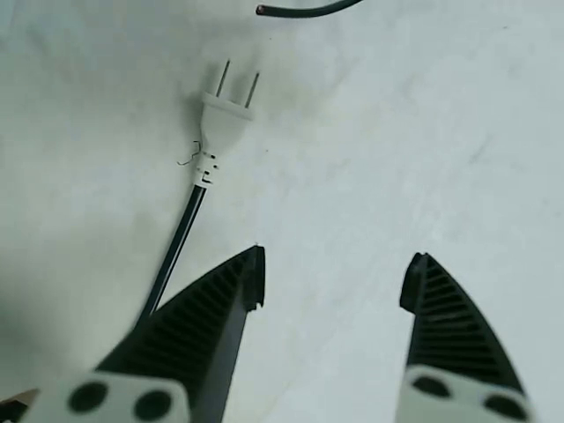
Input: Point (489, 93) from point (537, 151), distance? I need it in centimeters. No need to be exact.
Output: About 4 centimeters, straight-line.
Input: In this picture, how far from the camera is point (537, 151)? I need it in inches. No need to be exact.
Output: It's 8 inches away.
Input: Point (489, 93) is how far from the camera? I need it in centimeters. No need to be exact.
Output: About 20 centimeters from the camera.
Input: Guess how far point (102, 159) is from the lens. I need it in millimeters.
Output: Roughly 168 millimeters from the viewpoint.
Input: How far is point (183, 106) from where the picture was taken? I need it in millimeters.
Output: About 171 millimeters.
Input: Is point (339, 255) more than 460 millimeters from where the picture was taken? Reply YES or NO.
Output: NO
